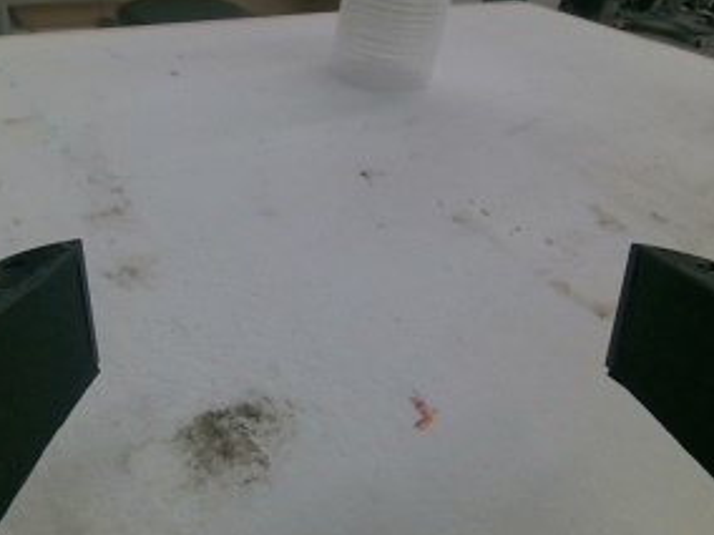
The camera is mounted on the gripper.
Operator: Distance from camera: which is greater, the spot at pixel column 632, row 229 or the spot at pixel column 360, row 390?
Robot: spot at pixel column 632, row 229
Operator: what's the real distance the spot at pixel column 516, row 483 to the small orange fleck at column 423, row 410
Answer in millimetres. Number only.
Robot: 30
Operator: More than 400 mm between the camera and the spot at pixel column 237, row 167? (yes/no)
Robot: no
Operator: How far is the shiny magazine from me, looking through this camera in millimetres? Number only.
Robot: can't see any shiny magazine
